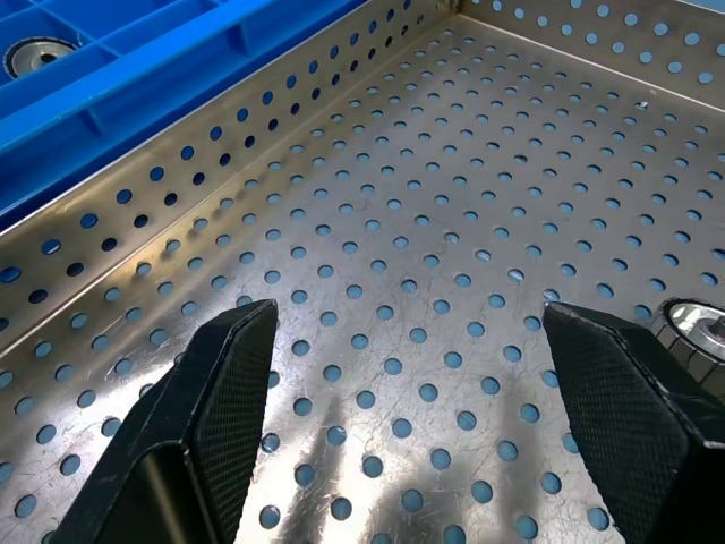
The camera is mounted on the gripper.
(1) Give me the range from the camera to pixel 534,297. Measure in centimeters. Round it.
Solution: Depth: 18 cm.
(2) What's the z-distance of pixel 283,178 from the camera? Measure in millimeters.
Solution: It's roughly 211 mm from the lens.
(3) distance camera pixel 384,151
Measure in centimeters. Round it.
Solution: Somewhere near 22 cm.
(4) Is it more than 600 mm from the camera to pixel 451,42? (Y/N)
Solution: N
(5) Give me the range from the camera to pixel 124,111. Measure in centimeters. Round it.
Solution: That's 16 cm.
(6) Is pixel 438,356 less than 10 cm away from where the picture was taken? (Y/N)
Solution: N
